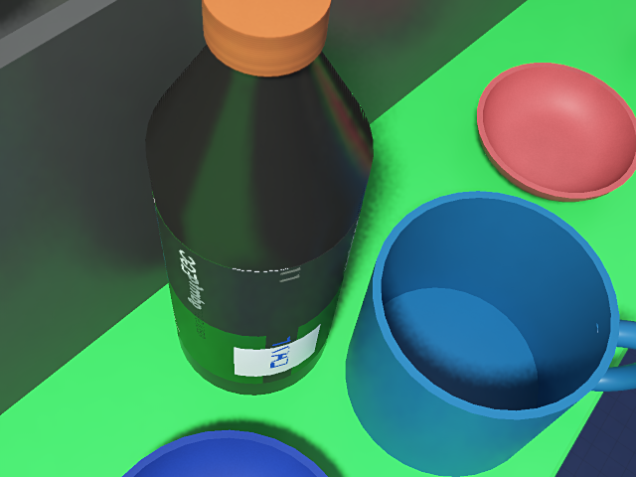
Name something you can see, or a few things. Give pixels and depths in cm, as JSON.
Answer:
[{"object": "bottle", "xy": [257, 192], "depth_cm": 20.9}]

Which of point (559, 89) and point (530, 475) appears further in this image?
point (559, 89)

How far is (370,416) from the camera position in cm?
31.7

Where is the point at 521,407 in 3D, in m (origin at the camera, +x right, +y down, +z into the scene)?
(0.086, 0.072, 0.338)

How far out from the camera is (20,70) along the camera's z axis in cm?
20.0

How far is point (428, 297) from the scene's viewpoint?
0.360 m

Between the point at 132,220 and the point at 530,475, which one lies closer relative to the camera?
the point at 132,220

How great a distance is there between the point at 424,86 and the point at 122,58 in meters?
0.230

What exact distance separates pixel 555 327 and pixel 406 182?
0.108 meters

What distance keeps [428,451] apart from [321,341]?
0.195 ft

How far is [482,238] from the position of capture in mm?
321

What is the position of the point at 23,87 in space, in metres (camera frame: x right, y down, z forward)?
(-0.076, -0.039, 0.205)

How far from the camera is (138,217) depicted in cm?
29.6

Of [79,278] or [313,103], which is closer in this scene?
[313,103]

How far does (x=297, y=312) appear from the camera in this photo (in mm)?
268

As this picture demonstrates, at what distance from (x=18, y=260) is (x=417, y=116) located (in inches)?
8.99

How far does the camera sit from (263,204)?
211 millimetres

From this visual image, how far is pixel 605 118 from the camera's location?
40.9cm
